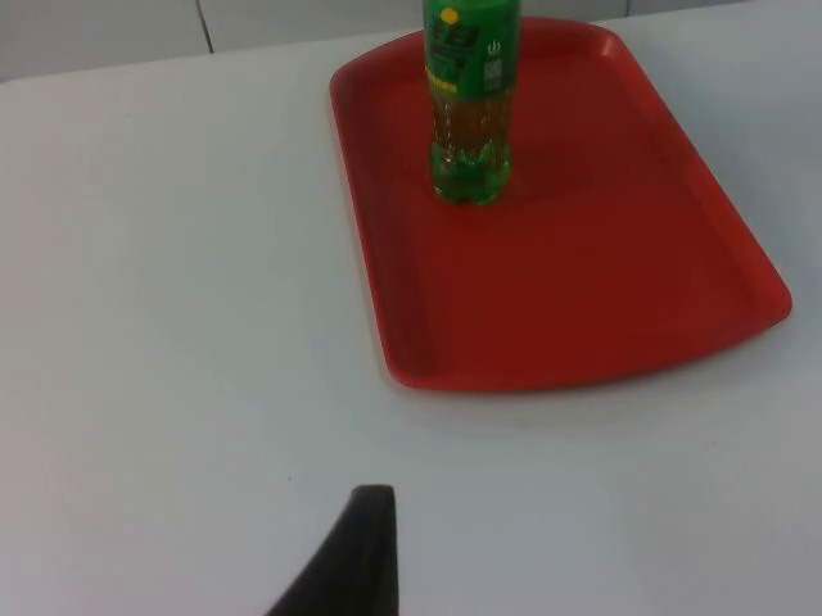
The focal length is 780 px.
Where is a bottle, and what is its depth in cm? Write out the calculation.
Pixel: (472, 35)
Edge pixels: (432, 102), (510, 102)
Apparent span = 510 − 432 = 78 px
Actual span ≈ 5.1 cm
Distance from the camera = focal length × actual span / apparent span = 780 × 5.1 / 78 = 51.0 cm
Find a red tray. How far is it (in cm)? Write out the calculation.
Pixel: (612, 266)
Edge pixels: (361, 237), (706, 166)
Apparent span = √((706 − 361)² + (237 − 166)²) = 352 px
Actual span ≈ 25.6 cm
Distance from the camera = focal length × actual span / apparent span = 780 × 25.6 / 352 = 56.7 cm
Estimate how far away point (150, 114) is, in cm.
66.7
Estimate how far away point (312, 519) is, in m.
0.43
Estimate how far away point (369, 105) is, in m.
0.66
